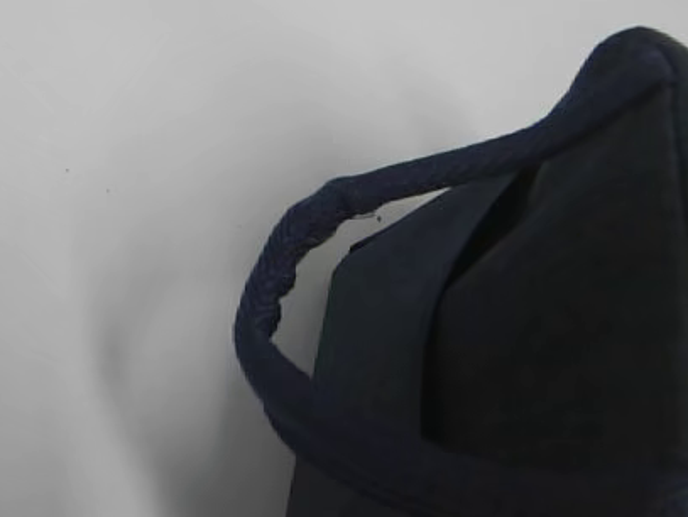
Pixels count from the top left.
Is the spot at (73,14) or the spot at (66,457) the nearer one?
=> spot at (66,457)
Quick one: the spot at (38,359) or the spot at (254,120), which is farther out from the camera?
=> spot at (254,120)
Tell me the distance between the camera and the spot at (144,235). In millimetres, please.
=> 287
In this picture, how far from the camera is the spot at (147,499)? In millimetres, please.
=> 259
